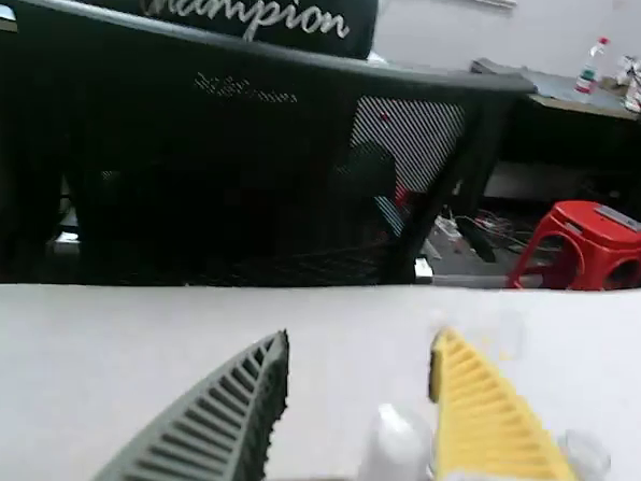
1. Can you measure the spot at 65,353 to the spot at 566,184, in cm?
roughly 224.3 cm
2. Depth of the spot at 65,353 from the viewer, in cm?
roughly 40.1 cm
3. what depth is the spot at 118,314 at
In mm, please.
roughly 447 mm
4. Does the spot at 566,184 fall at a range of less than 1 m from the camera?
no
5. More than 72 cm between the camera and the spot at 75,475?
no
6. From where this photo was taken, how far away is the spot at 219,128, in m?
roughly 0.548 m
